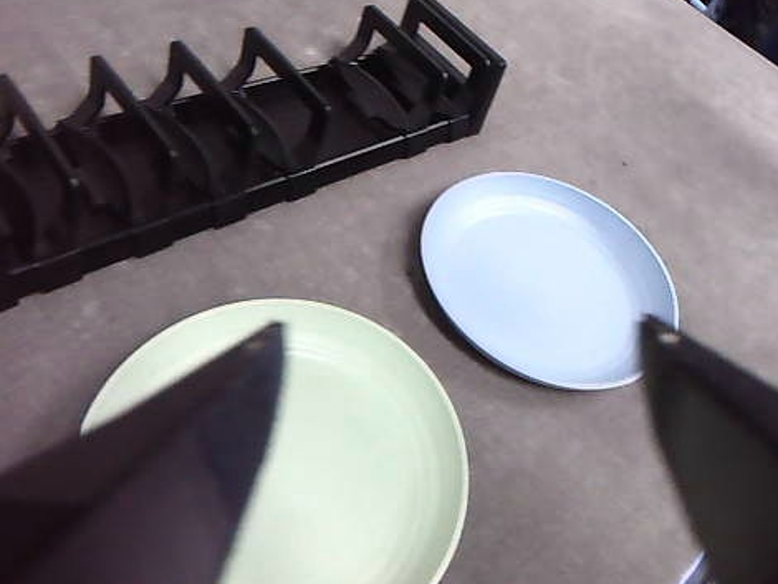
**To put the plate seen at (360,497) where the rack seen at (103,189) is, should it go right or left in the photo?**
left

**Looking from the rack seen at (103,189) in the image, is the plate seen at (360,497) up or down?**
down

